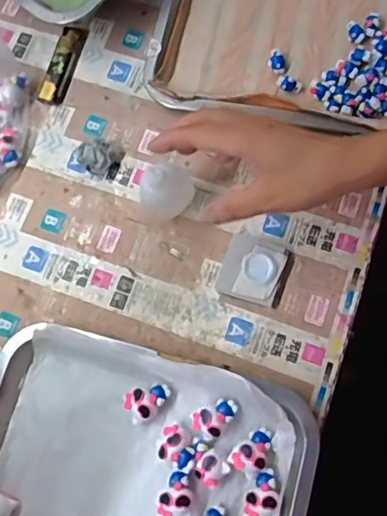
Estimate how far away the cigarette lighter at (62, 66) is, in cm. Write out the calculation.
Edge pixels: (77, 27), (47, 104)
True size ≈ 8.0 cm
Size in pixels = √((77 − 47)² + (104 − 27)²) = 83 px
Focal length ≈ 550 px
Depth = focal length × true size / size in pixels = 550 × 8.0 / 83 = 53.0 cm
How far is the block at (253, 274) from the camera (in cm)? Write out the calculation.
Edge pixels: (263, 241), (243, 301)
True size ≈ 5.4 cm
Size in pixels = √((263 − 243)² + (301 − 241)²) = 63 px
Depth = focal length × true size / size in pixels = 550 × 5.4 / 63 = 47.1 cm
